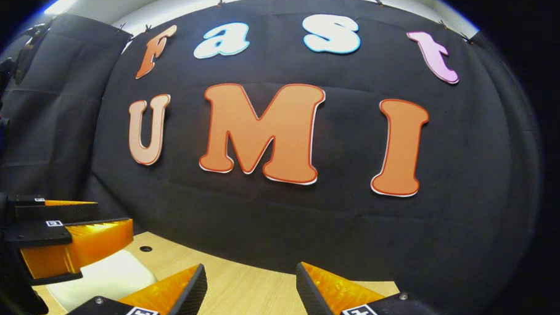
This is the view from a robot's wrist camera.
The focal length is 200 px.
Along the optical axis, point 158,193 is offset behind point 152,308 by 58 cm.
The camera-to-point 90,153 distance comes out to 68 cm.
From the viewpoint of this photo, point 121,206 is 70 cm away.
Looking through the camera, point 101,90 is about 70 cm away.
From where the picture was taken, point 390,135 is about 47 cm away.
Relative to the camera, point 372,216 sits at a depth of 48 cm.
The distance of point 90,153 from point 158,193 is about 57 cm.
